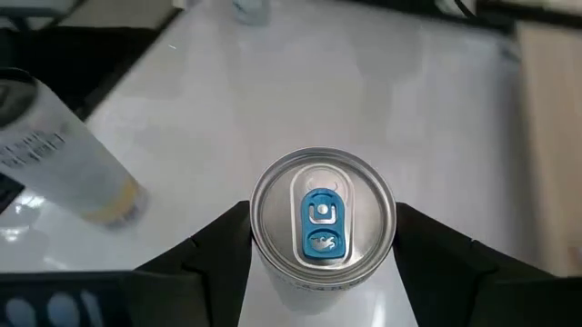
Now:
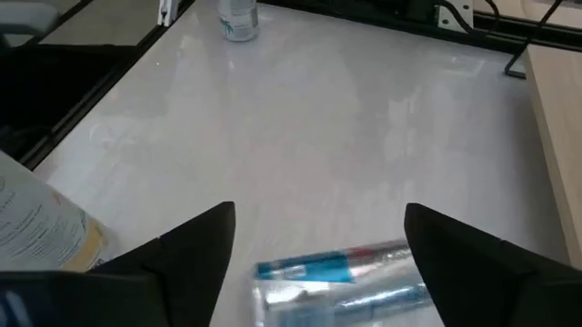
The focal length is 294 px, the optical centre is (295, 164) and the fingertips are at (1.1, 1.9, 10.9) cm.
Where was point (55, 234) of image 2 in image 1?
[104, 179]
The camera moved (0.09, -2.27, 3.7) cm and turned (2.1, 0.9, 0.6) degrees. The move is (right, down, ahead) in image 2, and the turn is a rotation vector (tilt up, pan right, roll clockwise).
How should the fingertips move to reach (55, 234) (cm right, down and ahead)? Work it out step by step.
In image 1: (104, 179)
Lens distortion: small
With the camera's turn undone = (104, 179) rotated by (-2.1, -0.9, -0.6) degrees = (97, 192)
Parallax in x = 97 - 55 = 42 px
Pixels from centre = 97 - 295 = -198 px
Depth = (focal length × move right - pixels from centre × move ahead) / parallax = (294 × 0.09 - (-198) × 3.7) / 42 = (26.46 - (-732.6)) / 42 = 759.06 / 42 = 18.1 cm
Right of the camera ≈ -15.0 cm
Down from the camera ≈ 4.4 cm
Offset = (right, down, depth) - fingertips = (-15.0, 4.4, 18.1) - (1.1, 1.9, 10.9) = (-16.1, 2.5, 7.2) cm
If I closed now, would that point be between the fingertips? no
